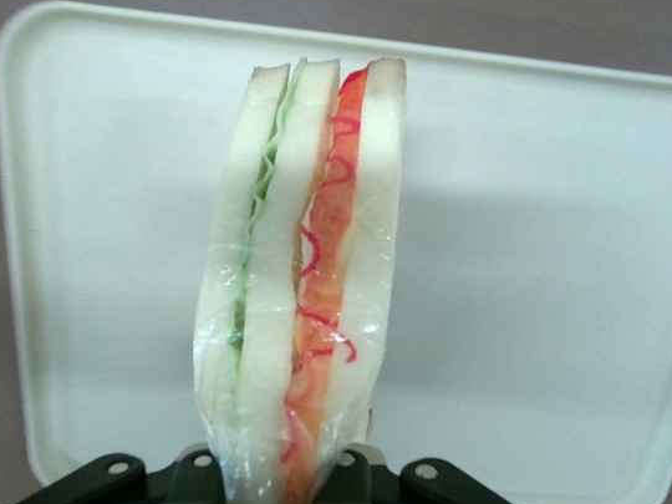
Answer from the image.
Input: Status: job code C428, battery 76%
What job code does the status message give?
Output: The job code is C428.
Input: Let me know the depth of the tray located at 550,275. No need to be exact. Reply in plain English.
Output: Measured from the camera, the tray located at 550,275 is 26 centimeters away.
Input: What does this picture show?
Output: A sandwich in clear plastic wrap is seen in front of a gripper, over a pale tray.
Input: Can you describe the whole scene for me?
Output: A layered sandwich in clear wrapping, with green and orange-red fillings between pale slices of bread, is in the middle of the view. Behind it is a whitish tray with rounded corners and a raised rim, resting on a grayish-brown surface. Black gripper parts with round silver fasteners reach in from the bottom edge.
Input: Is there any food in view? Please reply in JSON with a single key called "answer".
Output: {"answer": "yes"}
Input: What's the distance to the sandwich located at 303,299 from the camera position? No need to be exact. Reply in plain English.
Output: From the viewpoint of this photo, the sandwich located at 303,299 is 11 centimeters away.
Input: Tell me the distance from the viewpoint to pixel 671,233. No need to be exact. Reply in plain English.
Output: Looking through the camera, pixel 671,233 is about 26 centimeters away.
